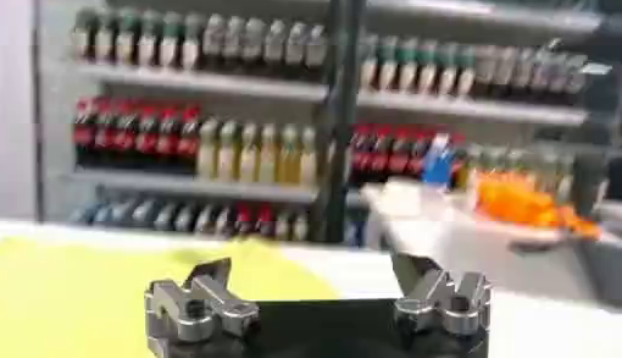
> camera to the surface at (370,117) distance pls
1.34 m.
> Distance of the surface at (394,144) from the lens?
1.23 m.
> What's the distance between the surface at (421,94) and the surface at (394,144)?
0.22 m.
> For my depth test, please say which of the surface at (606,22) and the surface at (26,326) is the farther object.
The surface at (606,22).
> how far away is the surface at (606,22) from the surface at (112,103)
1.70 m.
> Find the depth of the surface at (112,103).
1.34 m.
> How far does the camera sit from the surface at (615,147)?
1.41 m.
> camera to the surface at (421,94) distance pls
1.32 m.
